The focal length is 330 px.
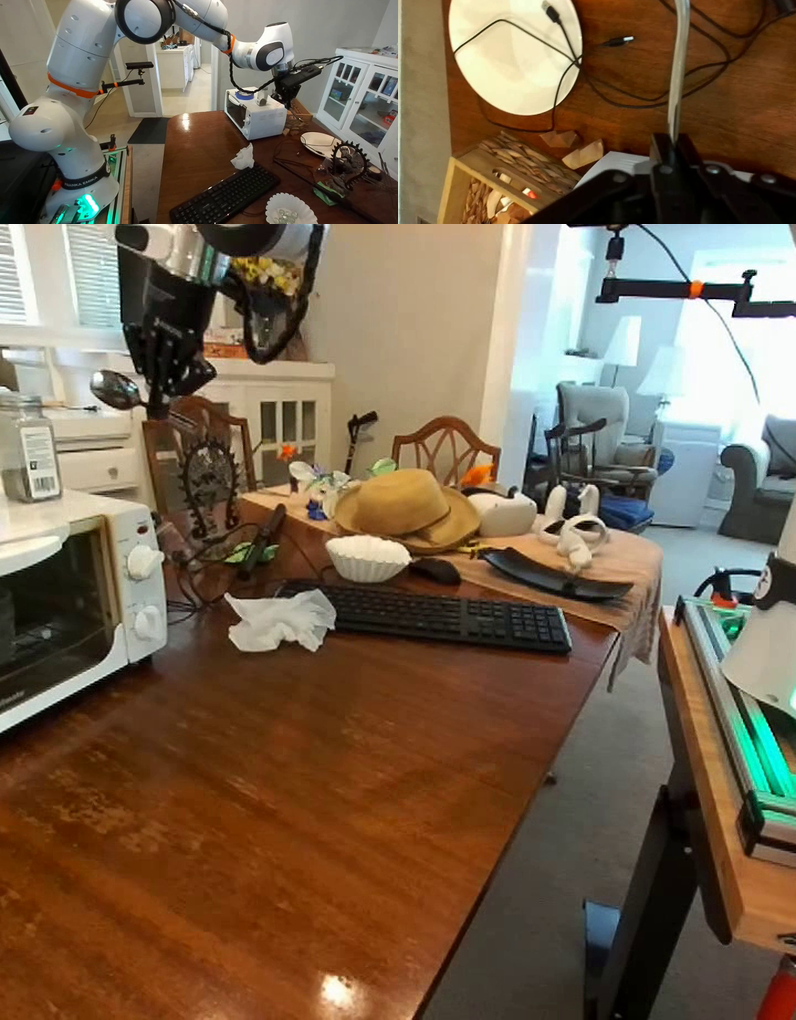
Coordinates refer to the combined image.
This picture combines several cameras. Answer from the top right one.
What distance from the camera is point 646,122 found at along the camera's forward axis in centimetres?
46.8

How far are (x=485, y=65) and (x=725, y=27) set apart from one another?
1.152 ft

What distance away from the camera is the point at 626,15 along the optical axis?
17.24 inches

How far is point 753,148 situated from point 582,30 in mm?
276

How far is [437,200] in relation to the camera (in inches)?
71.24

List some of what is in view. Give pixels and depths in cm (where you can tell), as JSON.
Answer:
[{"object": "white plate", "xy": [514, 69], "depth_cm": 51.7}, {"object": "bent silver spoon handle", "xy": [679, 51]}, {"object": "oven grill", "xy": [621, 161], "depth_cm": 44.0}]

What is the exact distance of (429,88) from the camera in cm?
159.4

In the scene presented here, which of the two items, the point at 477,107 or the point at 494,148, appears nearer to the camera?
the point at 494,148

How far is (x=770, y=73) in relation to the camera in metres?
0.391

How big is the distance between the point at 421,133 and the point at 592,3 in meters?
1.548

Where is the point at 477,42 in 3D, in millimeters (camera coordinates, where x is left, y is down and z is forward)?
(181, -106, 522)

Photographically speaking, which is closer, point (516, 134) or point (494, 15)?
point (494, 15)

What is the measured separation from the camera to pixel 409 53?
5.195 feet

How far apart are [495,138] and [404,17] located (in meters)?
1.298

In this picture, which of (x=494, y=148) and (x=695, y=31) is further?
(x=494, y=148)

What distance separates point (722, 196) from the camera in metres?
0.103

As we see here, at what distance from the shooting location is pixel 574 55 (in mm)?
461

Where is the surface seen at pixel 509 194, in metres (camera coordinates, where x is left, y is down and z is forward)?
(0.116, 0.109, 0.444)
